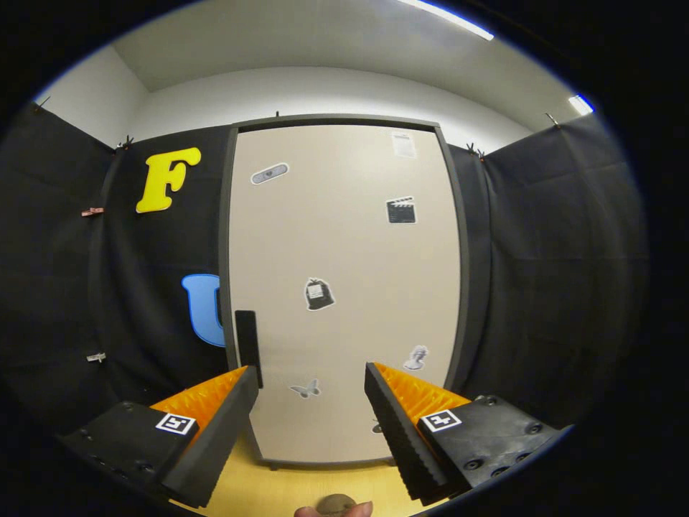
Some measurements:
Of the cabinet door at (x=341, y=288) and the spot at pixel (x=500, y=283), the one in front from the camera's view is the cabinet door at (x=341, y=288).
The spot at pixel (x=242, y=360) lies at roughly 31.6 cm from the camera.
The image puts the spot at pixel (x=161, y=143) at a depth of 70.1 cm.
